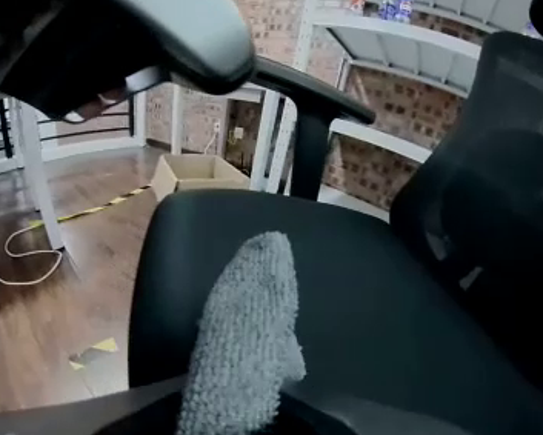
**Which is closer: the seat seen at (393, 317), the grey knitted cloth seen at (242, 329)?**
The grey knitted cloth.

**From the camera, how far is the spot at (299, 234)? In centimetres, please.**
Around 26.9 cm.

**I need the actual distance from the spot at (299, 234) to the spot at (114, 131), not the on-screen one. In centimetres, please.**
Around 304.1 cm.

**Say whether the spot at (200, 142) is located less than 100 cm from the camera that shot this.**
No.

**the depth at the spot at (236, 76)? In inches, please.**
Around 3.0 in.

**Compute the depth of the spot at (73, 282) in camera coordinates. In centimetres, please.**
Around 62.5 cm.

